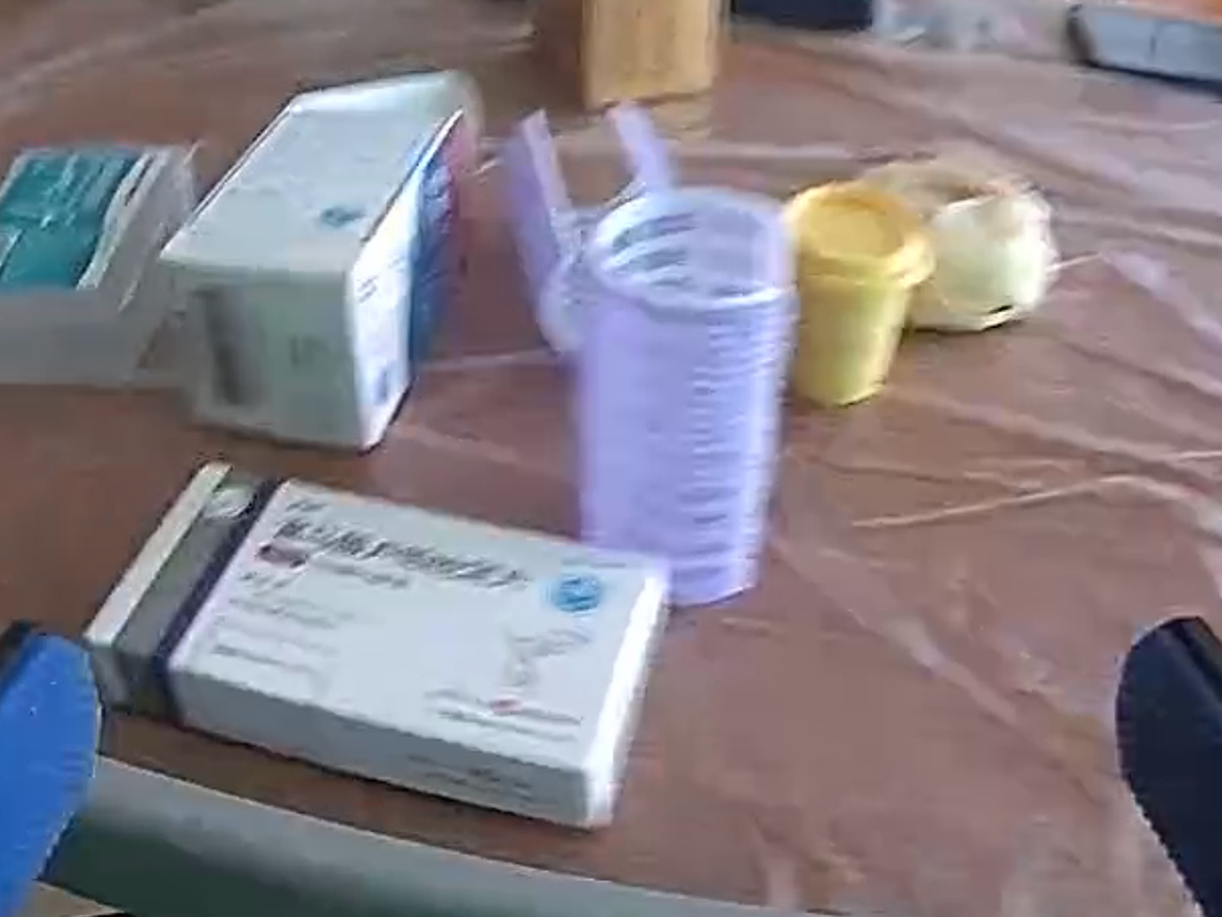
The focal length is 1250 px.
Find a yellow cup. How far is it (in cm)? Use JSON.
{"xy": [862, 256], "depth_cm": 26.4}
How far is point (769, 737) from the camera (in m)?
0.210
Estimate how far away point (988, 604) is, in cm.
23.5
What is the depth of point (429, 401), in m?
0.282
